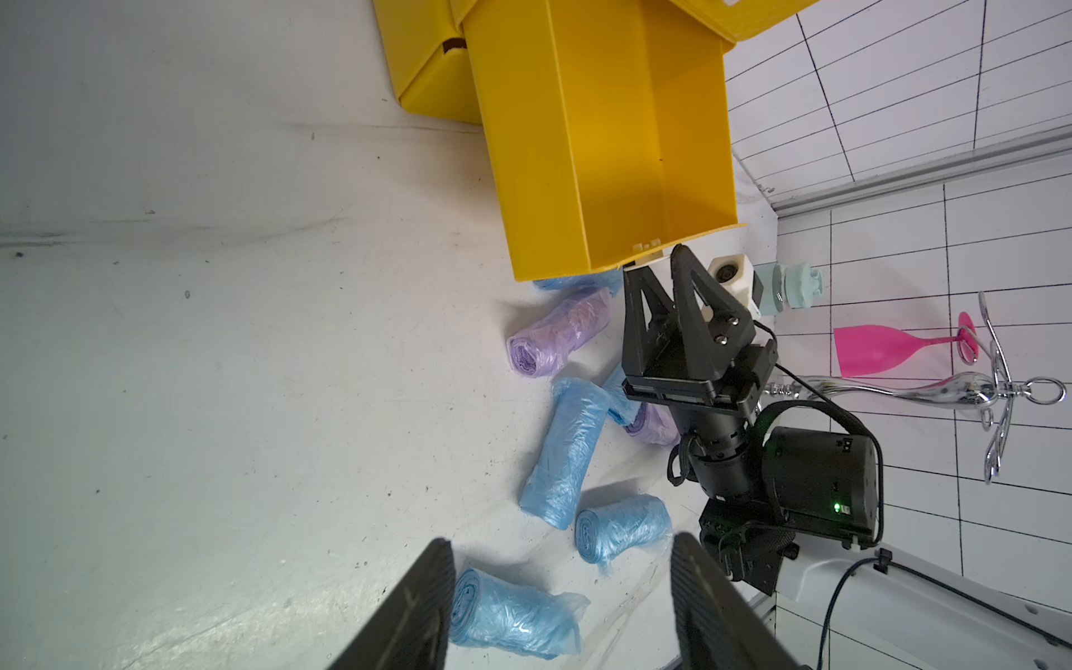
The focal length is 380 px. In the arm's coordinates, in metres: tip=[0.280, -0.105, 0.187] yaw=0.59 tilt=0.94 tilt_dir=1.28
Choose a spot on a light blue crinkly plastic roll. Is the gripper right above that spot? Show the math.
Light blue crinkly plastic roll: pixel (504, 615)
Spot straight below the gripper: (334, 448)
Gap right in the picture ≈ 0.095 m
Gap up in the picture ≈ -0.112 m
Picture right, in the arm's axes = (cos(yaw), sin(yaw)) = (cos(0.59), sin(0.59)) = (0.831, 0.556)
Picture up, in the arm's axes = (-sin(yaw), cos(yaw)) = (-0.556, 0.831)
Move = gap right * picture right + gap up * picture up = 0.095 * (0.831, 0.556) + (-0.112) * (-0.556, 0.831) = (0.141, -0.040) m
New position = tip + move = (0.280, -0.105) + (0.141, -0.040) = (0.421, -0.145) m
Distance to move = sqrt(0.141^2 + (-0.040)^2) = 0.147 m
Lined up (within 0.02 m)? 0.147 >= 0.02, so no
